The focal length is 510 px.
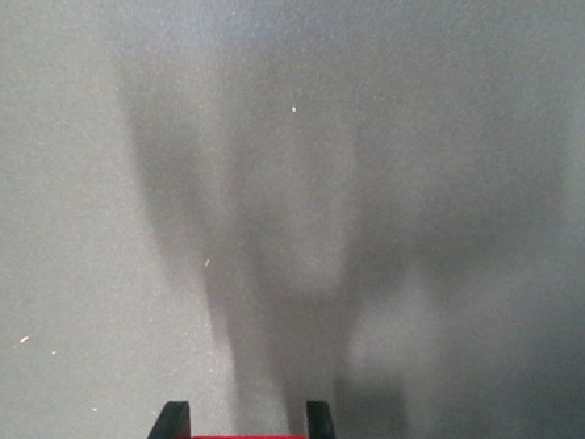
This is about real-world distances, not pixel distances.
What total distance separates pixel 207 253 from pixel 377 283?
60 mm

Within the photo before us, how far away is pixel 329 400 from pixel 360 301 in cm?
4.1

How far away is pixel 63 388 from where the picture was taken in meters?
0.190

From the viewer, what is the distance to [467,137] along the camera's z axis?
166 mm

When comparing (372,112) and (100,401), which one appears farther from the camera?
(100,401)

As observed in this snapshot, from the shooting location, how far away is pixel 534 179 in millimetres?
168

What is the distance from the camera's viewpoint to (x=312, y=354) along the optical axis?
0.602ft

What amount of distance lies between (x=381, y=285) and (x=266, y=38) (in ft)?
0.294

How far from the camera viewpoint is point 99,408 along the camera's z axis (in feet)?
0.627

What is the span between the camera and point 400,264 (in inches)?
6.91

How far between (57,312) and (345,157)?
0.390 feet

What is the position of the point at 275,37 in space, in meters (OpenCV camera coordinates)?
(-0.006, -0.056, 0.161)

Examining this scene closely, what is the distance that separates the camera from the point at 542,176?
168mm

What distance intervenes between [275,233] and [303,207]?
13 millimetres

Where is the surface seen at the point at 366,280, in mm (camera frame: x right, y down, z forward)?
(25, 21, 177)

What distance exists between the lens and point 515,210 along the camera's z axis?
17.0 centimetres

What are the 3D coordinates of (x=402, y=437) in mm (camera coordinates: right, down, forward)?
(42, 83, 190)

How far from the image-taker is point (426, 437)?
19.0 centimetres

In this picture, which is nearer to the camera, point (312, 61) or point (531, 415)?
point (312, 61)

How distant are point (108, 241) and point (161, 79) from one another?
2.30 inches
